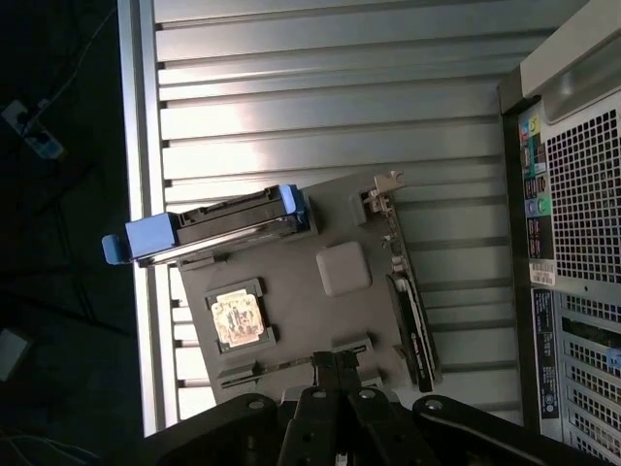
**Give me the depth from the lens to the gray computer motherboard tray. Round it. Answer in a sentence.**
The camera is separated from the gray computer motherboard tray by 36cm.

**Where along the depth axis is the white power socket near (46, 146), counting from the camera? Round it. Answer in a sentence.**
The range from the camera to the white power socket near (46, 146) is 120cm.

